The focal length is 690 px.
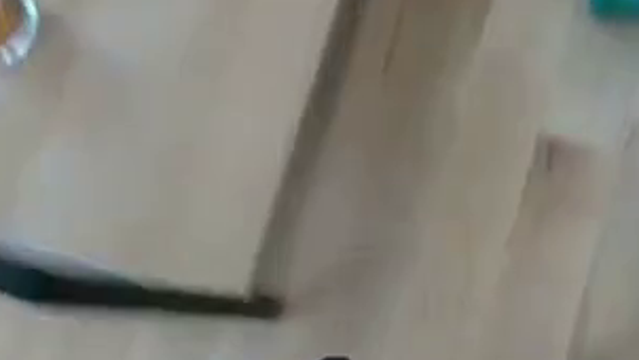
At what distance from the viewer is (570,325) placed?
32.0cm

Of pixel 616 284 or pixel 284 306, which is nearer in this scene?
pixel 616 284

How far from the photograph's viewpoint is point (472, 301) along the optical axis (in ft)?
1.105

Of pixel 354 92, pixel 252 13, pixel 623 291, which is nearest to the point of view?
pixel 623 291

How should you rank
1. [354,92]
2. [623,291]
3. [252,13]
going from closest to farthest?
[623,291]
[252,13]
[354,92]

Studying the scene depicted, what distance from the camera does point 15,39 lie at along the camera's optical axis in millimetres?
384

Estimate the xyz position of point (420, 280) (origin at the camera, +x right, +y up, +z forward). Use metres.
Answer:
(0.052, -0.051, 0.347)

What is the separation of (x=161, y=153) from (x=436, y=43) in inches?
6.02

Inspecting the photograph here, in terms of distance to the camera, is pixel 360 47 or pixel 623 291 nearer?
pixel 623 291

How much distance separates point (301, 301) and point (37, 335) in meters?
0.150

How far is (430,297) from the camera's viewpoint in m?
0.344

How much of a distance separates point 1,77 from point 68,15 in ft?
0.150

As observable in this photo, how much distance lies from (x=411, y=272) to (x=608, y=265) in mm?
100

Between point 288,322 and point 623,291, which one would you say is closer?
point 623,291

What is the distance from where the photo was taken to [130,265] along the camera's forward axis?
1.120ft

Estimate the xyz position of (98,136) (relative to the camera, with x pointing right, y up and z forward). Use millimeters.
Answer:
(-105, 19, 365)

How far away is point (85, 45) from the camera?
0.380 meters

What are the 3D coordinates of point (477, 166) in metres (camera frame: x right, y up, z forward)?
(0.082, 0.007, 0.353)

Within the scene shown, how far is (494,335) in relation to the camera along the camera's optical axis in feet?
1.080

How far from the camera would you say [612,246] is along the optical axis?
0.323 metres

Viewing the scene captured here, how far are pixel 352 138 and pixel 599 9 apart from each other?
0.476 ft

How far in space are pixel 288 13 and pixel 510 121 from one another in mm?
123

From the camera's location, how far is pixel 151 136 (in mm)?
357
